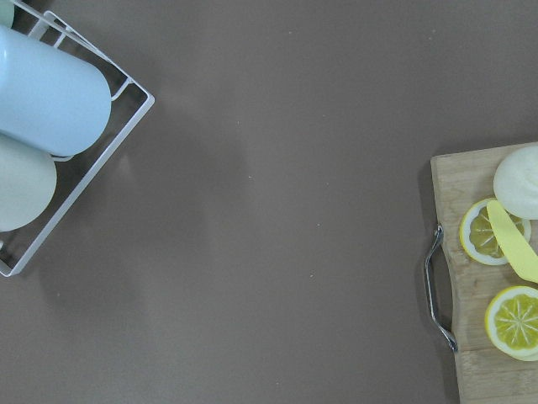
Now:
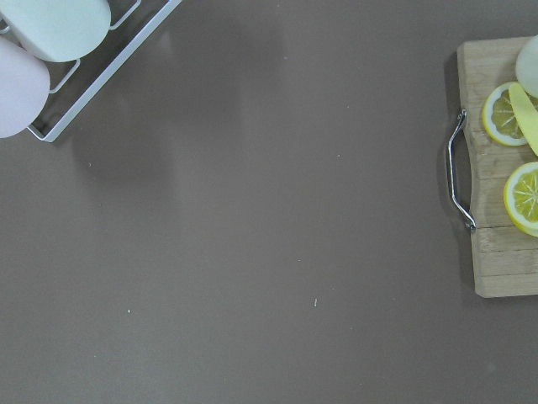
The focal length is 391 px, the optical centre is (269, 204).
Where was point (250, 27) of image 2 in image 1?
[212, 145]
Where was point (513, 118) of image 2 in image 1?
[492, 237]
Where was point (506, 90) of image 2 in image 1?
[484, 207]
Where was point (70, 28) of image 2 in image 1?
[11, 202]
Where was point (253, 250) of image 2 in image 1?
[230, 375]
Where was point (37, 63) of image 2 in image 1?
out of view
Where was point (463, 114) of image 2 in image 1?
[440, 232]
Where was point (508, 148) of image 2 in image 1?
[489, 267]
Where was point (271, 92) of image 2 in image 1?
[238, 212]
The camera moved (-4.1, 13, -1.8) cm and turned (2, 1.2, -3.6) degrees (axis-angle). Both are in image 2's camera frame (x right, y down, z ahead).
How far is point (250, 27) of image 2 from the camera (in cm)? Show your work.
Match in image 1: (212, 145)
Lens distortion: small
Corrected for the turn = (212, 145) rotated by (-2, -1.2, 3.6) degrees = (207, 155)
Parallax in y = 155 - 27 = 128 px
Pixels from centre = 155 - 204 = -49 px
Depth = (focal length × move down - pixels from centre × move ahead) / parallax = (391 × 13 - (-49) × (-1.8)) / 128 = (5083 - 88.2) / 128 = 4994.8 / 128 = 39.0 cm
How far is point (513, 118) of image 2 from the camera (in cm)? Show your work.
Match in image 1: (492, 237)
Lens distortion: small
Corrected for the turn = (492, 237) rotated by (-2, -1.2, 3.6) degrees = (479, 264)
Parallax in y = 264 - 118 = 146 px
Pixels from centre = 264 - 204 = 60 px
Depth = (focal length × move down - pixels from centre × move ahead) / parallax = (391 × 13 - 60 × (-1.8)) / 146 = (5083 - (-108)) / 146 = 5191 / 146 = 35.6 cm
